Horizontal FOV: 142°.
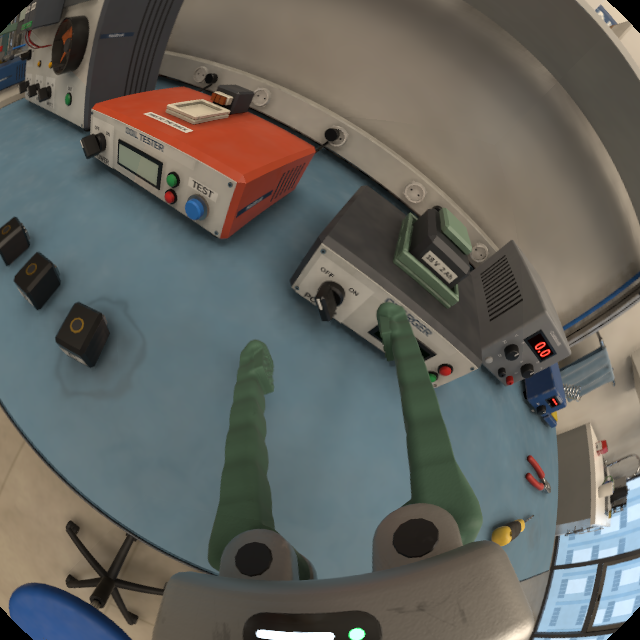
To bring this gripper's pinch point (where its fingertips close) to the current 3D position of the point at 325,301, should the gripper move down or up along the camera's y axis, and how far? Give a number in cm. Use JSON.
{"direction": "up", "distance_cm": 2.8}

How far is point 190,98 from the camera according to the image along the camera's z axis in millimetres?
242

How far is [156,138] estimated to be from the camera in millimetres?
176

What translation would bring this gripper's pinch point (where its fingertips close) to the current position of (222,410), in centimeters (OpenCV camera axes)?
(-7.8, 5.7, 0.9)

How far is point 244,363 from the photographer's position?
153mm

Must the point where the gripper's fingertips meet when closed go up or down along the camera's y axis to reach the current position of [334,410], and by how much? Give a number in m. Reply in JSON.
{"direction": "down", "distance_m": 0.071}

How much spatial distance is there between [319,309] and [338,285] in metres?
0.029

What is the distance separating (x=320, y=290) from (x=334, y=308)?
2.4cm

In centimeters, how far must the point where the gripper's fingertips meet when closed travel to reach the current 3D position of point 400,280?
10.4

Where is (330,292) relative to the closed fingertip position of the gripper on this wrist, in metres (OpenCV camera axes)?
(0.007, -0.036, 0.052)

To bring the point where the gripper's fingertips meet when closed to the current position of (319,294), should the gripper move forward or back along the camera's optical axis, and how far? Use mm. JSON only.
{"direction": "forward", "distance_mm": 44}

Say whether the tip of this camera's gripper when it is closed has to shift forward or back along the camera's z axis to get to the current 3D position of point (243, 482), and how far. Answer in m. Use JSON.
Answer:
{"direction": "back", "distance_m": 0.108}

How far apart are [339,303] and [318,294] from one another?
0.090 ft

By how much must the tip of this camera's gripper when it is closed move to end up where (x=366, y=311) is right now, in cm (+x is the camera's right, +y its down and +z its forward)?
(4.2, -2.1, 7.2)

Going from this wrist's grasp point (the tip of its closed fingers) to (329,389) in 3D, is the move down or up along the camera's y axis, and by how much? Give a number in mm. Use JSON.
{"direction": "down", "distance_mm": 53}

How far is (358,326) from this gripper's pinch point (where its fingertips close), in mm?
97

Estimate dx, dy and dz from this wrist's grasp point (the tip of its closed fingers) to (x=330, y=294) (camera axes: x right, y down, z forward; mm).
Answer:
(7, -35, 52)

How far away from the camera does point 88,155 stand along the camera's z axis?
0.577 feet

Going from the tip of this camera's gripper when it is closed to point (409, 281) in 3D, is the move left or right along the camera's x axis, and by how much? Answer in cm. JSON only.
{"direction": "right", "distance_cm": 8.4}

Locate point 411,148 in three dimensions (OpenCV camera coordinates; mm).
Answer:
(223, -418, 508)
